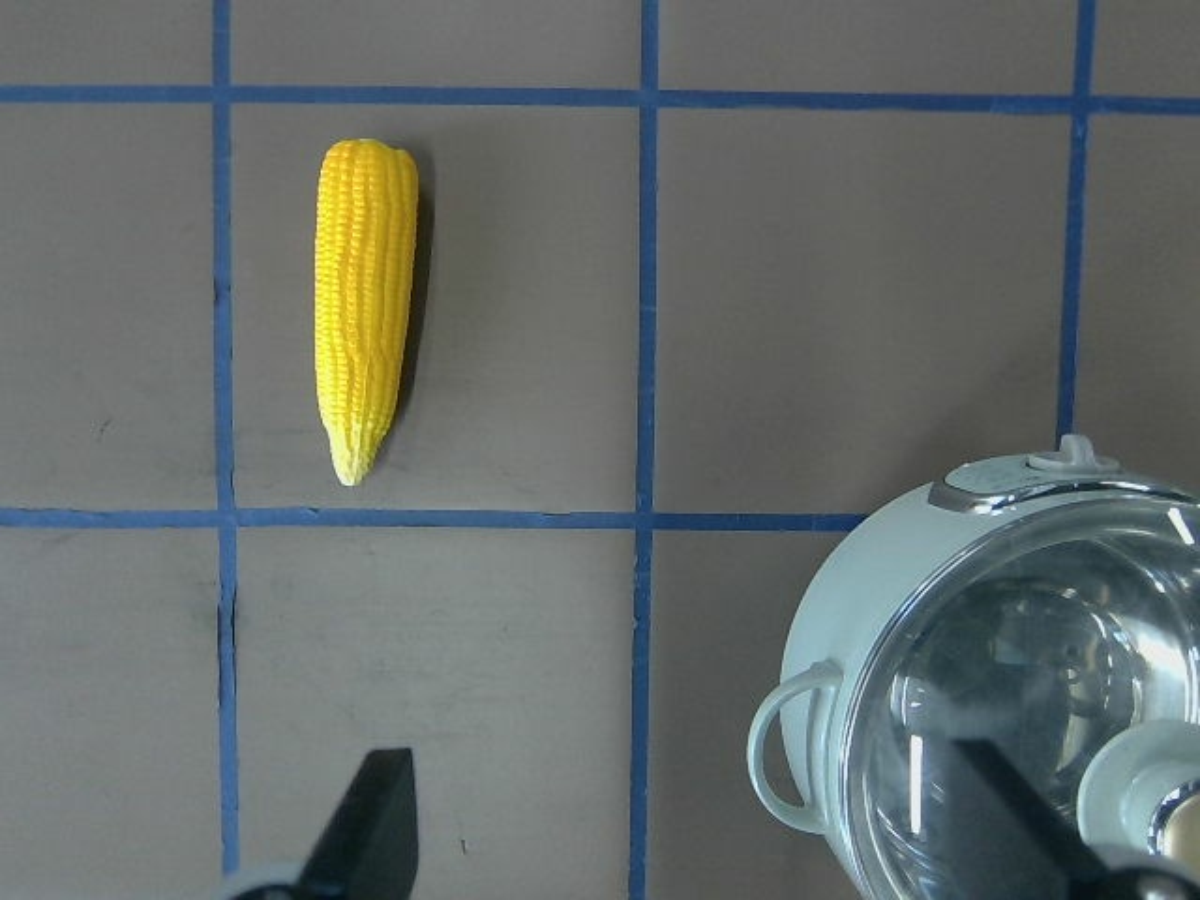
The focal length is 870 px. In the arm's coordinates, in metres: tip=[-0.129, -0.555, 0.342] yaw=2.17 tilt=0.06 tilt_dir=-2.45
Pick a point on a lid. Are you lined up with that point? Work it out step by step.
Lid: at (1052, 638)
Spot straight below the gripper: (630, 525)
Error right in the image ≈ 0.218 m
Error up in the image ≈ -0.055 m
Image right, in the arm's axes = (cos(yaw), sin(yaw)) = (cos(2.17), sin(2.17)) = (-0.564, 0.826)
Image up, in the arm's axes = (-sin(yaw), cos(yaw)) = (-0.826, -0.564)
Move = error right × image right + error up × image up = 0.218 × (-0.564, 0.826) + (-0.055) × (-0.826, -0.564) = (-0.078, 0.211) m
Goal = tip + move = (-0.129, -0.555) + (-0.078, 0.211) = (-0.207, -0.344) m
Length of the move = √((-0.078)² + 0.211²) = 0.225 m
Lined up (within 0.02 m)? 0.225 ≥ 0.02, so no
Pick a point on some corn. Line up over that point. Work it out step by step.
Corn: at (368, 179)
Spot straight below the gripper: (630, 525)
Error right in the image ≈ -0.135 m
Error up in the image ≈ 0.187 m
Image right, in the arm's axes = (cos(yaw), sin(yaw)) = (cos(2.17), sin(2.17)) = (-0.564, 0.826)
Image up, in the arm's axes = (-sin(yaw), cos(yaw)) = (-0.826, -0.564)
Move = error right × image right + error up × image up = -0.135 × (-0.564, 0.826) + 0.187 × (-0.826, -0.564) = (-0.078, -0.217) m
Goal = tip + move = (-0.129, -0.555) + (-0.078, -0.217) = (-0.207, -0.772) m
Length of the move = √((-0.078)² + (-0.217)²) = 0.231 m
Lined up before moving (within 0.02 m)? 0.231 ≥ 0.02, so no
